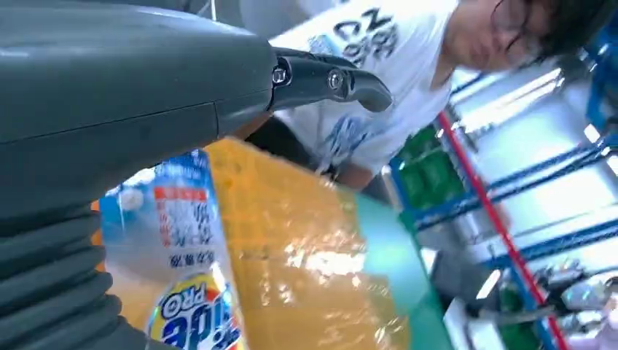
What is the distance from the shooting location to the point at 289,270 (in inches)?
12.48

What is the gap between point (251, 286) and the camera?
0.270 m

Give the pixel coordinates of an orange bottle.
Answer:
[175,255]

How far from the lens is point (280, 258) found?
1.030ft

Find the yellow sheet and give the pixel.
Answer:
[306,248]
